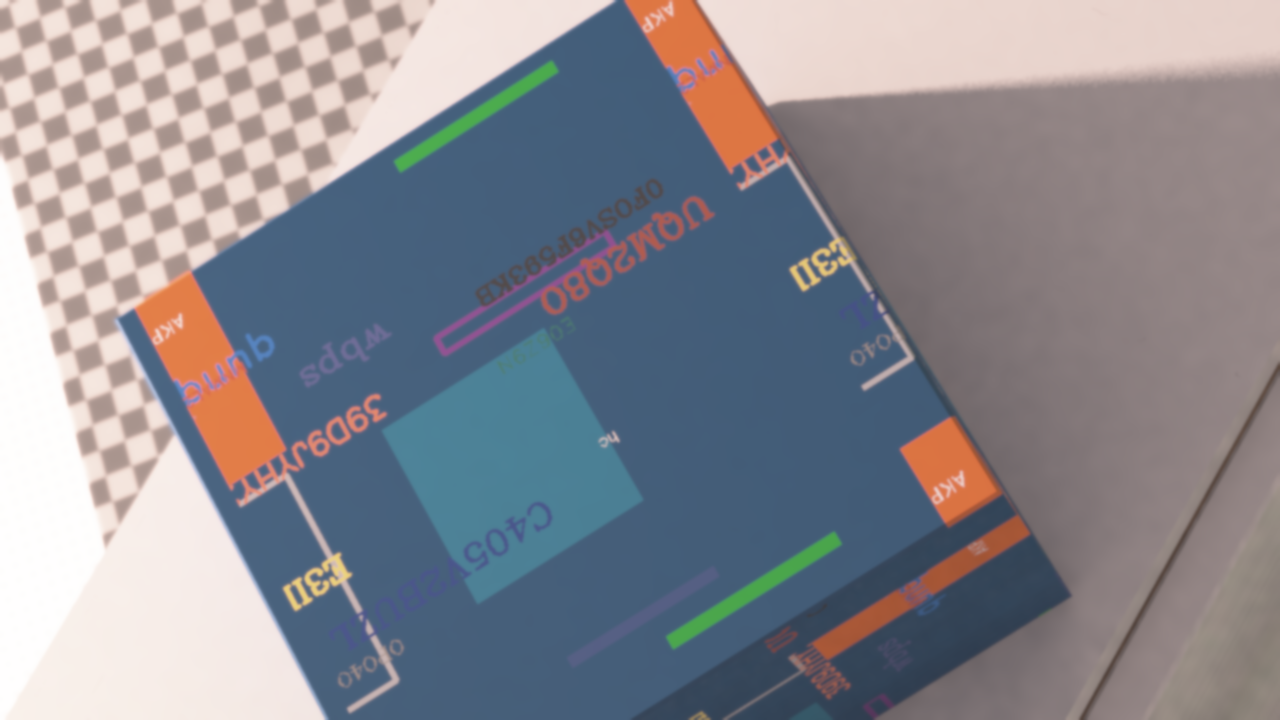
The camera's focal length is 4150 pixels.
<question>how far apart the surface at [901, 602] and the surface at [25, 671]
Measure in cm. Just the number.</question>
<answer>145.8</answer>
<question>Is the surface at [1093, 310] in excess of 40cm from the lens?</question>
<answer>yes</answer>
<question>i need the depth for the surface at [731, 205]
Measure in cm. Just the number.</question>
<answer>81.8</answer>
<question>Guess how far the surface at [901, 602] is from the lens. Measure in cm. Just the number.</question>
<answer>80.9</answer>
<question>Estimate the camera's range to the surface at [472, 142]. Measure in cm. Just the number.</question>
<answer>83.8</answer>
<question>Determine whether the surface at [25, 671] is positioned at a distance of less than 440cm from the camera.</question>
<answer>yes</answer>
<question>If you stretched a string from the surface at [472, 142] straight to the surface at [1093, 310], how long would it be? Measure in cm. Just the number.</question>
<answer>13.9</answer>
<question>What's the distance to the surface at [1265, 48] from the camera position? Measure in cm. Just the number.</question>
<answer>88.3</answer>
